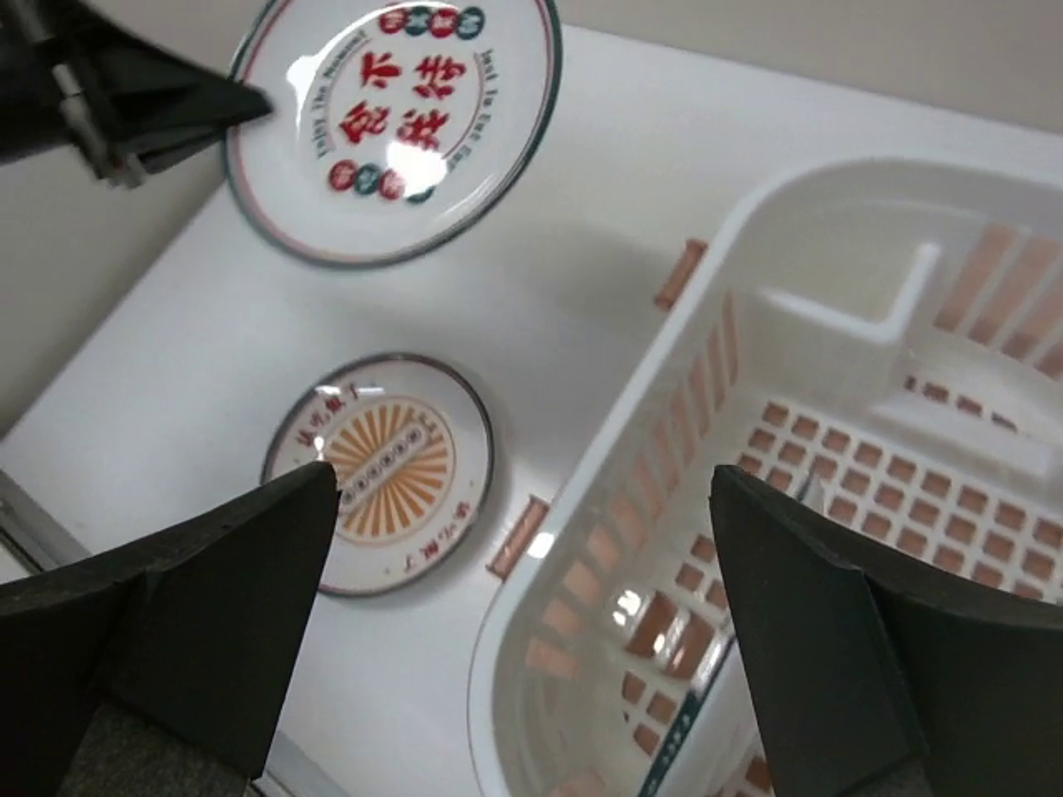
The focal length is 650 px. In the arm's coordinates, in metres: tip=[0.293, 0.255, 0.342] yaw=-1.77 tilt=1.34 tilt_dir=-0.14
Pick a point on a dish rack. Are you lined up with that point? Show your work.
Dish rack: at (861, 339)
Spot straight below the gripper: (654, 630)
Offset right in the image: about 0.136 m
Offset up in the image: about 0.147 m
Image right, in the arm's axes = (cos(yaw), sin(yaw)) = (cos(-1.77), sin(-1.77)) = (-0.198, -0.980)
Image up, in the arm's axes = (-sin(yaw), cos(yaw)) = (0.980, -0.198)
Move = offset right * image right + offset up * image up = 0.136 * (-0.198, -0.980) + 0.147 * (0.980, -0.198) = (0.117, -0.162) m
Goal = tip + move = (0.293, 0.255) + (0.117, -0.162) = (0.410, 0.093) m
Length of the move = sqrt(0.117^2 + (-0.162)^2) = 0.200 m
Lined up (within 0.02 m)? 0.200 >= 0.02, so no
